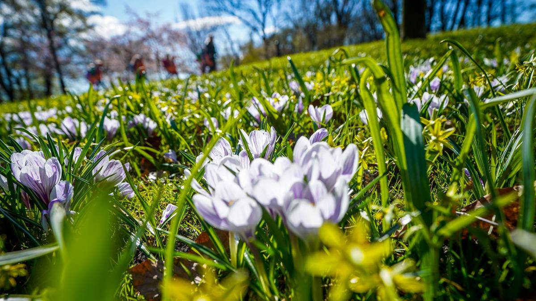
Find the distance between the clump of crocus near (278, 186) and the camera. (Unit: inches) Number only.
8.5
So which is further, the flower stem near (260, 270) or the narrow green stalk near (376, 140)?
narrow green stalk
